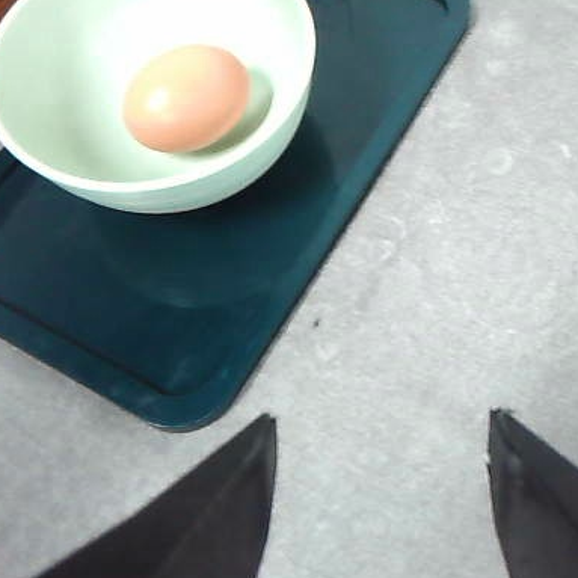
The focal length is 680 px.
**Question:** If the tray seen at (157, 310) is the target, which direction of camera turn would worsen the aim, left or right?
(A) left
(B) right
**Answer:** (B)

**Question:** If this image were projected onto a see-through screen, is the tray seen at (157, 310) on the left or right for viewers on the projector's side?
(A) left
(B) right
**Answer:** (A)

